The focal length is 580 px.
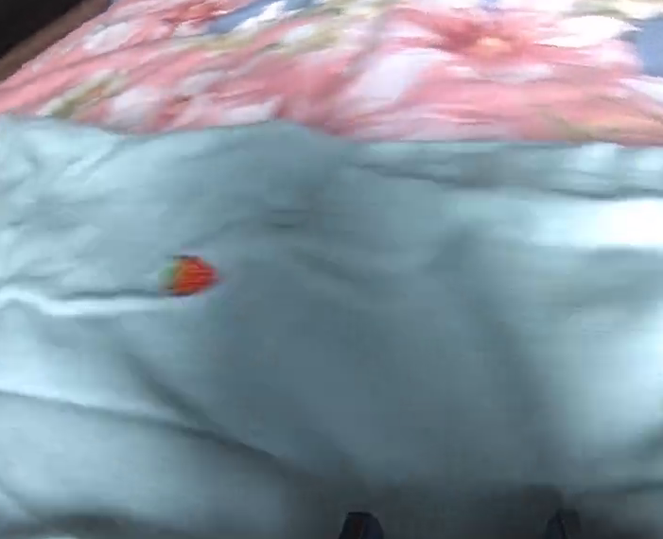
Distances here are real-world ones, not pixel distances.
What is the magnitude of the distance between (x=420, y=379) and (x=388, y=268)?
0.107ft

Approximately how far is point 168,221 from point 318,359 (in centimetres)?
8.0

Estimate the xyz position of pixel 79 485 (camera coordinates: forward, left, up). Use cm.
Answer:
(13.8, 7.0, -5.3)

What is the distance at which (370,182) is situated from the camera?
0.167 m

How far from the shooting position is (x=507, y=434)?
0.374 feet

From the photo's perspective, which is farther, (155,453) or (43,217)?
(43,217)

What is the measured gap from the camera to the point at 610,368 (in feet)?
0.372

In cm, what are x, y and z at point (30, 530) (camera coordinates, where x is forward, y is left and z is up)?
(13.2, 8.6, -6.4)

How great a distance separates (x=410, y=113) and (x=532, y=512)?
15.2 cm

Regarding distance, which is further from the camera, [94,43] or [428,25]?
[94,43]

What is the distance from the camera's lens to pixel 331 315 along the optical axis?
142 mm

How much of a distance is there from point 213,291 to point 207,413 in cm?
3.5

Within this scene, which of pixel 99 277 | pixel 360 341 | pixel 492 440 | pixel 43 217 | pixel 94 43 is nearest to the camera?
pixel 492 440

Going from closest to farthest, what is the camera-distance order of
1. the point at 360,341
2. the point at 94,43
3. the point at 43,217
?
the point at 360,341, the point at 43,217, the point at 94,43

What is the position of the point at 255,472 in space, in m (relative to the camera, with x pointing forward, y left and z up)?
(0.127, 0.019, -0.045)

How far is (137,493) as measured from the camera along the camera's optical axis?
0.132 m

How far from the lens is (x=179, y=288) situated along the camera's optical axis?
0.165 meters

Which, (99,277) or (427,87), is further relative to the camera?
(427,87)

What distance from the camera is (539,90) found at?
202 millimetres

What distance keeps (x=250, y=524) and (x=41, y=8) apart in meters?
0.535

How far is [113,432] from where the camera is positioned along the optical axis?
0.145 metres

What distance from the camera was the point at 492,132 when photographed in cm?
19.1

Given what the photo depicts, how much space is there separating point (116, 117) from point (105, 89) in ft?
0.184
